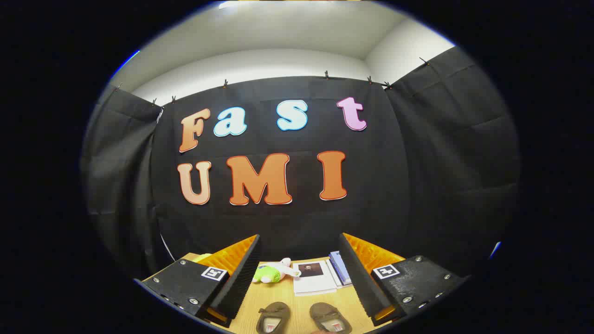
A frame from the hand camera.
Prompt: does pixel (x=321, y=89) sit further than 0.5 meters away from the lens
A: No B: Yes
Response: B: Yes

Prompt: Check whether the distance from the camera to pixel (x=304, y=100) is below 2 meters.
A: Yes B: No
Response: A: Yes

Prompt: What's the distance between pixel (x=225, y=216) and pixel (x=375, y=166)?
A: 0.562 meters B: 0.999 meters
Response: B: 0.999 meters

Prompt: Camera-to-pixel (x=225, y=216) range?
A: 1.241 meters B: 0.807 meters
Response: B: 0.807 meters

